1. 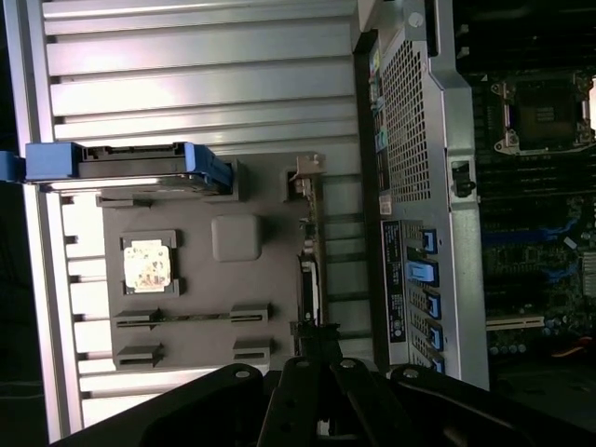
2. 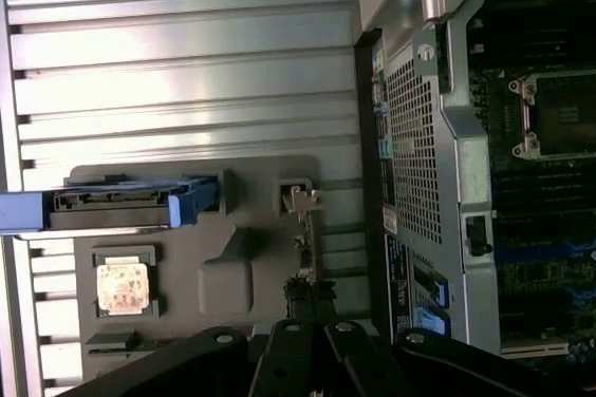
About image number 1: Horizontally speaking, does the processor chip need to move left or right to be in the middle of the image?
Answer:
right
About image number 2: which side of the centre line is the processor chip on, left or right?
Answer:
left
